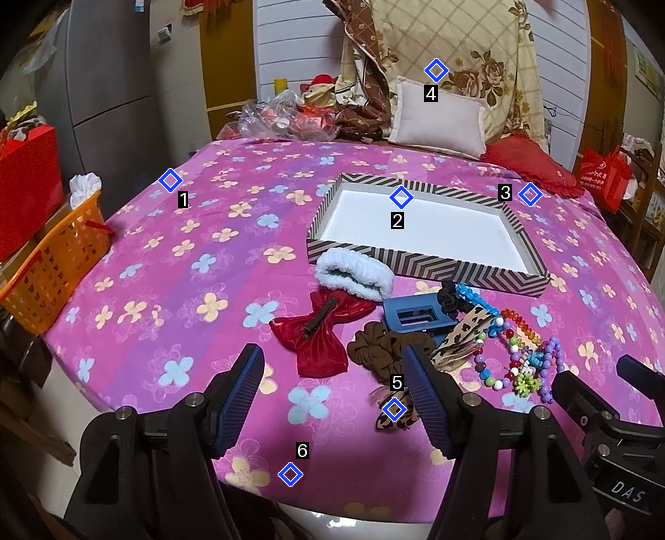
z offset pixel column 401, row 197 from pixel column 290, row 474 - 31.5 centimetres
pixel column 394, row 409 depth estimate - 17.1 centimetres
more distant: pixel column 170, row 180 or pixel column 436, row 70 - pixel column 436, row 70
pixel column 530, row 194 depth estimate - 56.3 centimetres
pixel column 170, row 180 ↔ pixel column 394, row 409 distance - 74.7 centimetres
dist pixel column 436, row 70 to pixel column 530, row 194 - 71.6 centimetres
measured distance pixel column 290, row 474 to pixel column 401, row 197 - 45.8 centimetres
